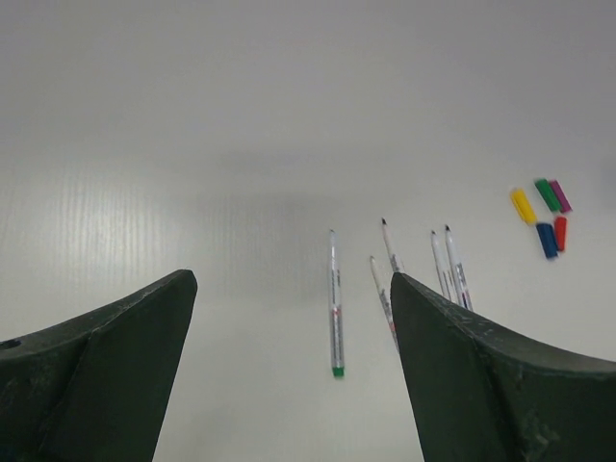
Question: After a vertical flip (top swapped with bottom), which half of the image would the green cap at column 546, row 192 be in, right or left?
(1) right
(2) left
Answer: 1

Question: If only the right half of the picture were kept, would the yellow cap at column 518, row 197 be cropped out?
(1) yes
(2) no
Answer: 2

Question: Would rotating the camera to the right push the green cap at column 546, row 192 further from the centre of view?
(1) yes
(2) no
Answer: 2

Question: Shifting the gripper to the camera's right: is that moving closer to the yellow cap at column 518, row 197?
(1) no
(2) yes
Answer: 2

